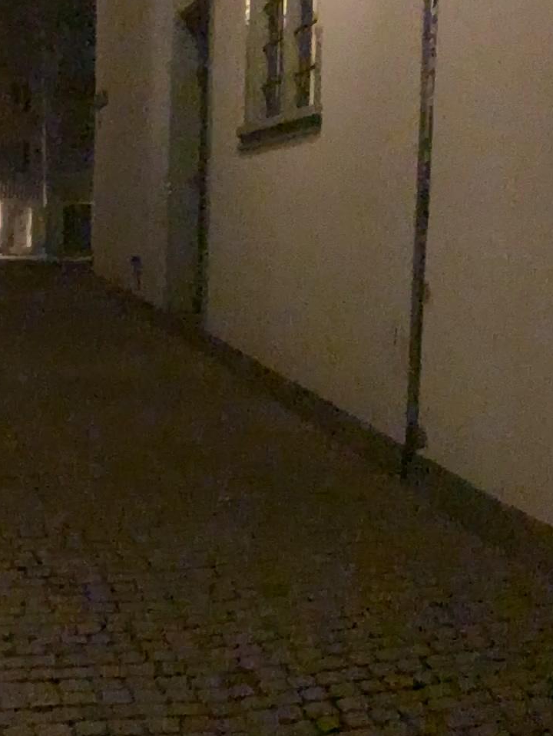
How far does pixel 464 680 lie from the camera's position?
3810 mm

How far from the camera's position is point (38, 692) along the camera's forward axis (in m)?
3.65

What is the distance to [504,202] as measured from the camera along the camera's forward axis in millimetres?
4933

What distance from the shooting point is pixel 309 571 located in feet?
15.7

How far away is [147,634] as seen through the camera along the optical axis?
416 cm

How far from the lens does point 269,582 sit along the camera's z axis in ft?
15.3

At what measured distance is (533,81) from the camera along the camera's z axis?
4.73 metres

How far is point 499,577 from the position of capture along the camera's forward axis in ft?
15.3

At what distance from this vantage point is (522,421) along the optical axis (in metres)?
4.91
